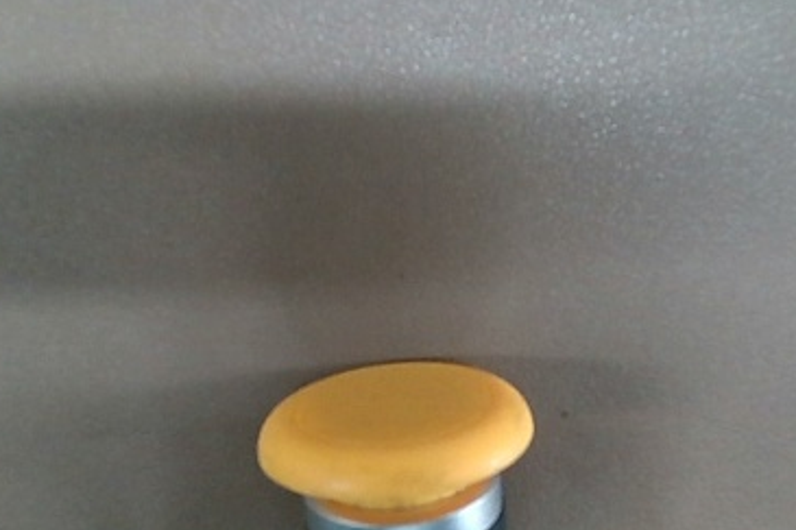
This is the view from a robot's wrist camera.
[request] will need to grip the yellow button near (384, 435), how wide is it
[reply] 39 millimetres
